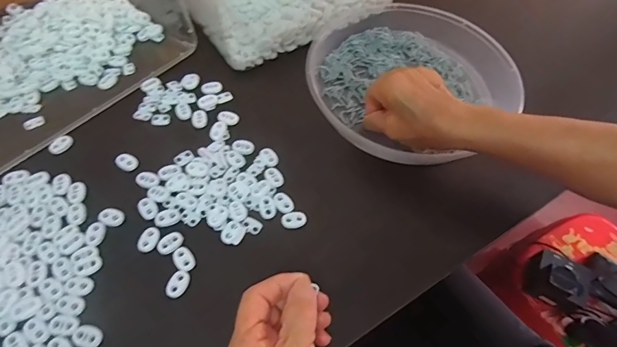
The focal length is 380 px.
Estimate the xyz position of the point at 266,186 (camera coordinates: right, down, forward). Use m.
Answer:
(-0.042, 0.013, 0.381)

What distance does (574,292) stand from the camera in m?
0.61

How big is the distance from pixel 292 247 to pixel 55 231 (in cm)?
21.7

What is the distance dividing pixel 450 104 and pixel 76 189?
14.30 inches

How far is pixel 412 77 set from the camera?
0.36 meters

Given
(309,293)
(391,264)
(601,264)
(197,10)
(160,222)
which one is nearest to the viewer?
(309,293)

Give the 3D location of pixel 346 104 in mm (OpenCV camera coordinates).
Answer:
(43, -80, 446)

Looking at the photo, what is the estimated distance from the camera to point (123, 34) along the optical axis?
0.48 metres

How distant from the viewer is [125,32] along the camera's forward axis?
18.89 inches

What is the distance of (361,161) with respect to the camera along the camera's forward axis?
41.1cm

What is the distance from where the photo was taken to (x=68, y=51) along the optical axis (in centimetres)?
45.5

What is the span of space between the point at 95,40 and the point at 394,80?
0.37 metres

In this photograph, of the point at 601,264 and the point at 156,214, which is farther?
the point at 601,264

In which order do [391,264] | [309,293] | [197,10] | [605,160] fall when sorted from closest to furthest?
1. [309,293]
2. [605,160]
3. [391,264]
4. [197,10]

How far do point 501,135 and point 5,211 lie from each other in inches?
17.75

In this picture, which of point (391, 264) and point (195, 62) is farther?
point (195, 62)

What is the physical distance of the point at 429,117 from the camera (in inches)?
13.60

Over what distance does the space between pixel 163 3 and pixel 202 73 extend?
135 mm

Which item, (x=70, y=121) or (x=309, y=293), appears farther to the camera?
(x=70, y=121)

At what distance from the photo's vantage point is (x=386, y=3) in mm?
518

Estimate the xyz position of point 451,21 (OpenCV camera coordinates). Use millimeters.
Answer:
(182, -193, 490)

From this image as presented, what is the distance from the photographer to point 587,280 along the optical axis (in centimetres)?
63.9

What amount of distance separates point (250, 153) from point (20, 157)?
0.769 feet
